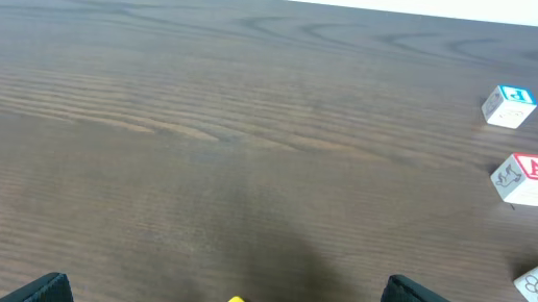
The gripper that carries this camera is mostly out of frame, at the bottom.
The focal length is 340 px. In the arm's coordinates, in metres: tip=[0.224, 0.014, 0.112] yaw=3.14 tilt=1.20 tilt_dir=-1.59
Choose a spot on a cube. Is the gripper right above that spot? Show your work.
Cube: pixel (509, 104)
Where the gripper would land: below the image
Gap right in the image ≈ 0.292 m
Gap up in the image ≈ 0.241 m
Image right, in the arm's axes = (cos(yaw), sin(yaw)) = (cos(3.14), sin(3.14)) = (-1.000, 0.002)
Image up, in the arm's axes = (-sin(yaw), cos(yaw)) = (-0.002, -1.000)
Move = gap right * image right + gap up * image up = 0.292 * (-1.000, 0.002) + 0.241 * (-0.002, -1.000) = (-0.292, -0.240) m
Target = tip + move = (0.224, 0.014) + (-0.292, -0.240) = (-0.068, -0.226) m
Length of the move = sqrt((-0.292)^2 + (-0.240)^2) = 0.378 m
Lined up (within 0.02 m)? 0.378 >= 0.02, so no
